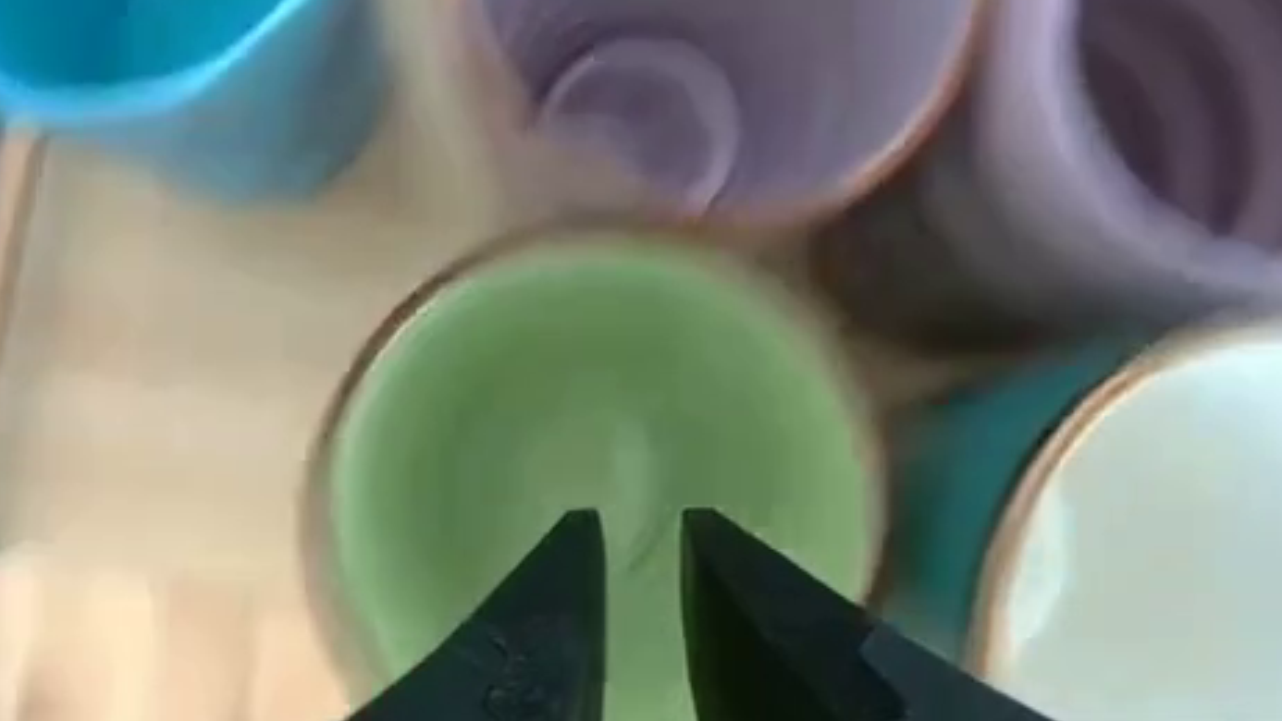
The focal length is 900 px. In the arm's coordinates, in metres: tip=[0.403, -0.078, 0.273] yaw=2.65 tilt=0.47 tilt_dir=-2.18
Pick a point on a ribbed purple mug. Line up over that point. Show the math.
Ribbed purple mug: pixel (1191, 170)
Spot straight below the gripper: (574, 506)
Offset right in the image ≈ 0.126 m
Offset up in the image ≈ 0.073 m
Image right, in the arm's axes = (cos(yaw), sin(yaw)) = (cos(2.65), sin(2.65)) = (-0.882, 0.472)
Image up, in the arm's axes = (-sin(yaw), cos(yaw)) = (-0.472, -0.882)
Move = offset right × image right + offset up × image up = 0.126 × (-0.882, 0.472) + 0.073 × (-0.472, -0.882) = (-0.146, -0.005) m
New position = tip + move = (0.403, -0.078) + (-0.146, -0.005) = (0.257, -0.083) m
Length of the move = √((-0.146)² + (-0.005)²) = 0.146 m
Lined up before moving (within 0.02 m)? 0.146 ≥ 0.02, so no
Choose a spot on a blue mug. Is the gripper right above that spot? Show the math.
Blue mug: pixel (137, 18)
Spot straight below the gripper: (574, 506)
Offset right in the image ≈ -0.115 m
Offset up in the image ≈ 0.127 m
Image right, in the arm's axes = (cos(yaw), sin(yaw)) = (cos(2.65), sin(2.65)) = (-0.882, 0.472)
Image up, in the arm's axes = (-sin(yaw), cos(yaw)) = (-0.472, -0.882)
Move = offset right × image right + offset up × image up = -0.115 × (-0.882, 0.472) + 0.127 × (-0.472, -0.882) = (0.041, -0.166) m
New position = tip + move = (0.403, -0.078) + (0.041, -0.166) = (0.444, -0.244) m
Length of the move = √(0.041² + (-0.166)²) = 0.171 m
Lined up (within 0.02 m)? 0.171 ≥ 0.02, so no
